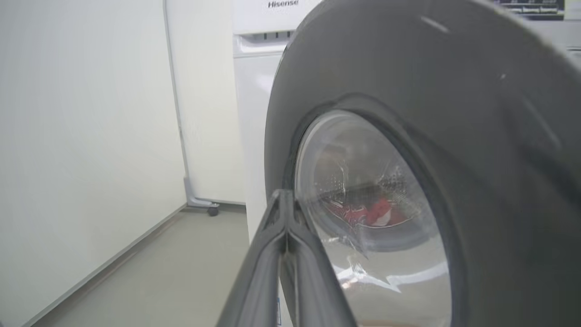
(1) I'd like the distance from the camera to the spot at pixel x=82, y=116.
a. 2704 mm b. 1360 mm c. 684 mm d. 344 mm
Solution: c
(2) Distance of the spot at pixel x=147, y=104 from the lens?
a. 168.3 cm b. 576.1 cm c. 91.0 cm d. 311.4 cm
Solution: c
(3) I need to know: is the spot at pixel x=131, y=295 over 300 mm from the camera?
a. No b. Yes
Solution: b
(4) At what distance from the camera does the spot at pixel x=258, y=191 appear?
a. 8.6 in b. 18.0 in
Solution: b
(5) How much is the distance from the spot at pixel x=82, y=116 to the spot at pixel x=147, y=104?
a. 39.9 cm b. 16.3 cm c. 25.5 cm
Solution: c
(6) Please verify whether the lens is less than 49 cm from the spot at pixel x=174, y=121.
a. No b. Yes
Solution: a
